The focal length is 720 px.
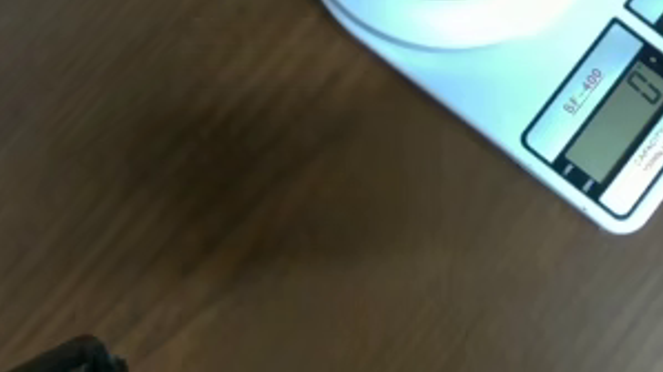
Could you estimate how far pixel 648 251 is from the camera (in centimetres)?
28.9

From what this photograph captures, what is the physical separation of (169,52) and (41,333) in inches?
5.63

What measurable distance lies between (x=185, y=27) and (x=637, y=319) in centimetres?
25.2

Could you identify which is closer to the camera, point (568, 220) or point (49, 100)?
point (568, 220)

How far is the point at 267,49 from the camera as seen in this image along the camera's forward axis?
353 mm

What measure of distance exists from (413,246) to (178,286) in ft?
0.359

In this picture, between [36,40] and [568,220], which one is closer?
[568,220]

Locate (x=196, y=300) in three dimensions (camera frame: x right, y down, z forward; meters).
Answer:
(-0.058, 0.051, 0.346)

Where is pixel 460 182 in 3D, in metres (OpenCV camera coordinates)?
(0.057, -0.001, 0.317)

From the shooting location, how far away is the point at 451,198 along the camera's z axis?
0.317 m

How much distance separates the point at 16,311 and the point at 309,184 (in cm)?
15.0

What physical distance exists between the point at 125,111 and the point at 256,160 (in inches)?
2.85

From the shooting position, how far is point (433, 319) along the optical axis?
1.026ft

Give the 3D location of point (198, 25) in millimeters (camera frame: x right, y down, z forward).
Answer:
(-63, -79, 366)

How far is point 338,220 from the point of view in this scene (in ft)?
1.087

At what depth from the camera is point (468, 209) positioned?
31.4 cm

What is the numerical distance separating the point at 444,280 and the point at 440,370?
0.038 m

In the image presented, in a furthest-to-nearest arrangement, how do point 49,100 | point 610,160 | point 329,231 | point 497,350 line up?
point 49,100 → point 329,231 → point 497,350 → point 610,160

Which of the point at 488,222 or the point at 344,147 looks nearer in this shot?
the point at 488,222

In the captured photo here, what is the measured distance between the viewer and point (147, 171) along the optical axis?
36.2 cm

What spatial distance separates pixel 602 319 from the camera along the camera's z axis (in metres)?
0.291

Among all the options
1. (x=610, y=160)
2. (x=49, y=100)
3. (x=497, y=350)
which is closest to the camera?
(x=610, y=160)

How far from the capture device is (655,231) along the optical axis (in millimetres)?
289
